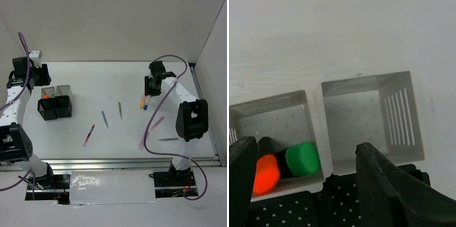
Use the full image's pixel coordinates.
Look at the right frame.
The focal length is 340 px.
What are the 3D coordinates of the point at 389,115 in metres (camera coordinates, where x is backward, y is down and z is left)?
(-0.353, 0.002, -0.049)

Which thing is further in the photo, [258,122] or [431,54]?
[431,54]

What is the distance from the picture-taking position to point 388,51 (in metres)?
0.388

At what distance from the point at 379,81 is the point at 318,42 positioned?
0.101 metres

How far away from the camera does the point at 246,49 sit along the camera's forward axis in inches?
14.39

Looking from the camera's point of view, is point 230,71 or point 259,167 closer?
point 259,167

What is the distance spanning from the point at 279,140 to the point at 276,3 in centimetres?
15.5

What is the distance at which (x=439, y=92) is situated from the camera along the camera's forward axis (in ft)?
1.287

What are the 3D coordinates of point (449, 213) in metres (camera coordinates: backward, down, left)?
(-0.071, 0.021, -0.022)

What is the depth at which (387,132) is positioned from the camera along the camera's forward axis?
0.367m

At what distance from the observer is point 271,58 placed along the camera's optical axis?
1.210 ft

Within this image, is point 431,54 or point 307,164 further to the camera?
point 431,54

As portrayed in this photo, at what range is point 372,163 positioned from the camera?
0.113m

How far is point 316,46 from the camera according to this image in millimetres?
377

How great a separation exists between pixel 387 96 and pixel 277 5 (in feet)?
0.531

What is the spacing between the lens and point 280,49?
0.371 meters

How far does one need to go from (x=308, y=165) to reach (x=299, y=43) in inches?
6.44
